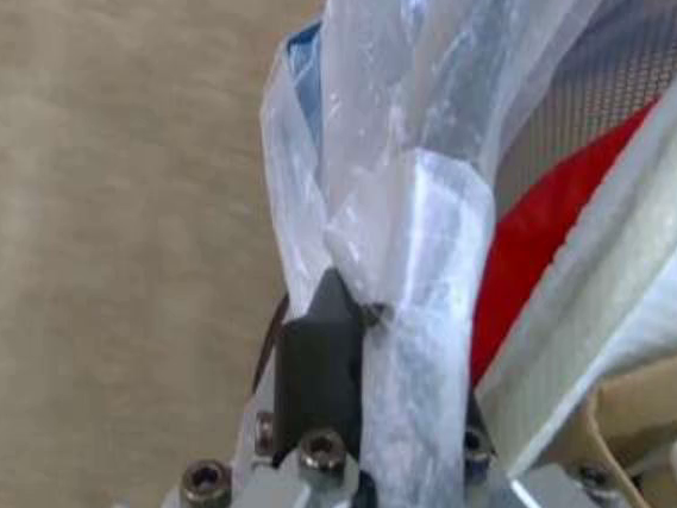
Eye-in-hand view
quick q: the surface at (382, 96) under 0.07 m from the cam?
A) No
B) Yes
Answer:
A
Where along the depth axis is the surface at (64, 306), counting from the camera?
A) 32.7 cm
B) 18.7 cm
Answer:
A
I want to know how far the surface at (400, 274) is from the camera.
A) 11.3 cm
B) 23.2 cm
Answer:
A
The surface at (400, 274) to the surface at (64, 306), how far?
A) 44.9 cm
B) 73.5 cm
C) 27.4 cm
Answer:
C
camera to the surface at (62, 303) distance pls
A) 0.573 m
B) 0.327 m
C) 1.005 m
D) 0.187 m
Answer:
B
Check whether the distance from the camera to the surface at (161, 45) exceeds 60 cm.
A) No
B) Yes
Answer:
A
